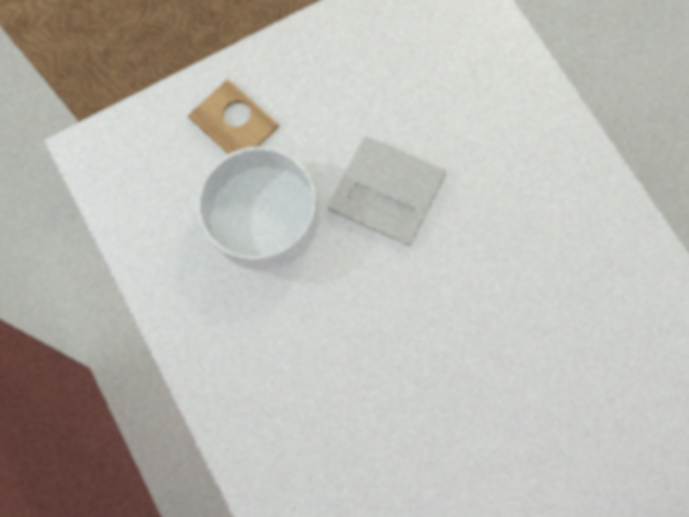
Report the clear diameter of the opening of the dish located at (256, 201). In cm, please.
11.2
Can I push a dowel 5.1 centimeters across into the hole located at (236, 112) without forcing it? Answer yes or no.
no
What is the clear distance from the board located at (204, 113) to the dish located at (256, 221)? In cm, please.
0.6
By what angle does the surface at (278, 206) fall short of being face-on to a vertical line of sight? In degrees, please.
0
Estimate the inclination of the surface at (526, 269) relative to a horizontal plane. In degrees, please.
0
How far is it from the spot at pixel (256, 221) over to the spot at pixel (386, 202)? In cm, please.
13.6
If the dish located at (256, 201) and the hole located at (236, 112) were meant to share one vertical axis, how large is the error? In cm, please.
11.9
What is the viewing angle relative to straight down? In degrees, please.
17
